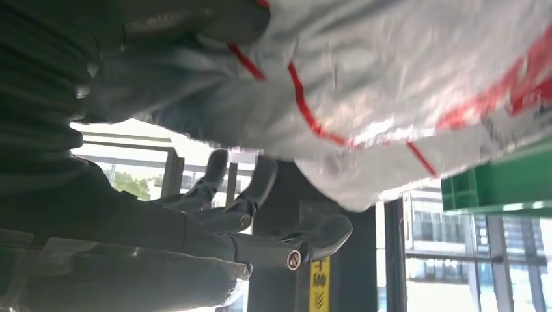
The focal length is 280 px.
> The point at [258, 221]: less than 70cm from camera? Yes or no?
yes
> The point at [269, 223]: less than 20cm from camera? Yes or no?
no
